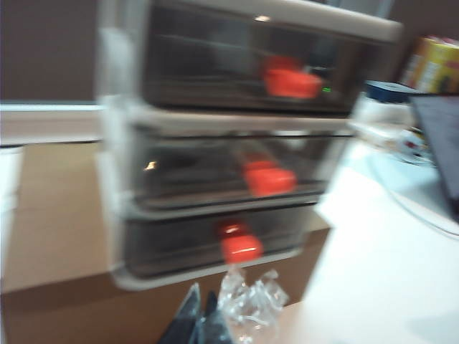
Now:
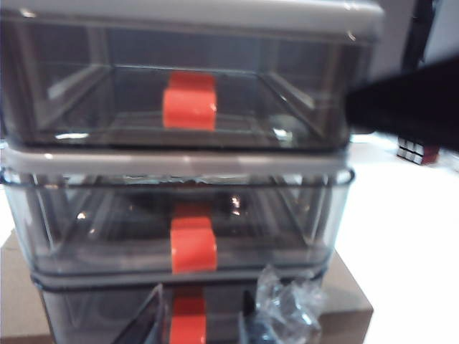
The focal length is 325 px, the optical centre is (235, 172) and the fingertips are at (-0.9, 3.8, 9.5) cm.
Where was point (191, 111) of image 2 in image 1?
[292, 84]
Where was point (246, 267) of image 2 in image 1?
[279, 199]
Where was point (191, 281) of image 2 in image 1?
[249, 208]
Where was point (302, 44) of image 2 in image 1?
[344, 41]
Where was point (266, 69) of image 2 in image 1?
[314, 56]
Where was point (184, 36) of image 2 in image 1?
[281, 31]
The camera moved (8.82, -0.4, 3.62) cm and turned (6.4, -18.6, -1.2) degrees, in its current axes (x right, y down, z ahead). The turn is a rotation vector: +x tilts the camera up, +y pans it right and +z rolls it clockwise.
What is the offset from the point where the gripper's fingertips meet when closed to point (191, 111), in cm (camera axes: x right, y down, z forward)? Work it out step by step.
Same point in image 1: (292, 84)
Lens distortion: small
Without the rotation = (292, 84) rotated by (-6.4, 18.6, 1.2) degrees = (410, 117)
Shift in x = 410 - 191 = 219 px
Pixels from centre = 410 - 235 = 175 px
Depth = (focal length · move right - pixels from centre · move ahead) / shift = (325 · 8.82 - 175 · 3.62) / 219 = (2866.5 - 633.5) / 219 = 2233 / 219 = 10.2 cm
Right of the camera = (x - centre x) · depth / focal length = (191 - 235) · 10.2 / 325 = -1.4 cm
Down from the camera = (y - centre y) · depth / focal length = (111 - 172) · 10.2 / 325 = -1.9 cm
Offset = (right, down, depth) - fingertips = (-1.4, -1.9, 10.2) - (-0.9, 3.8, 9.5) = (-0.5, -5.7, 0.7) cm
Between the fingers? no
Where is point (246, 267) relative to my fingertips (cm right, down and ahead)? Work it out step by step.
Same point in image 1: (279, 199)
Lens distortion: small
Without the rotation = (279, 199) rotated by (-6.4, 18.6, 1.2) degrees = (397, 244)
Shift in x = 397 - 246 = 151 px
Pixels from centre = 397 - 235 = 162 px
Depth = (focal length · move right - pixels from centre · move ahead) / shift = (325 · 8.82 - 162 · 3.62) / 151 = (2866.5 - 586.44) / 151 = 2280.06 / 151 = 15.1 cm
Right of the camera = (x - centre x) · depth / focal length = (246 - 235) · 15.1 / 325 = 0.5 cm
Down from the camera = (y - centre y) · depth / focal length = (267 - 172) · 15.1 / 325 = 4.4 cm
Offset = (right, down, depth) - fingertips = (0.5, 4.4, 15.1) - (-0.9, 3.8, 9.5) = (1.4, 0.6, 5.6) cm
Between the fingers? no
